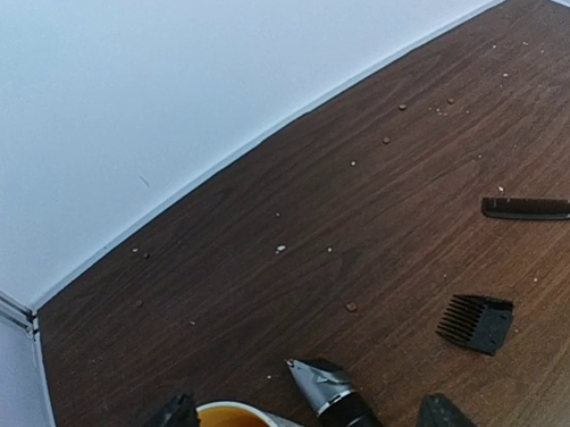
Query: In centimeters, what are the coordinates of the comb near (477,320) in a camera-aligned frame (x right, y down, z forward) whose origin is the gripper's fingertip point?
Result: (15.0, 3.7, 21.1)
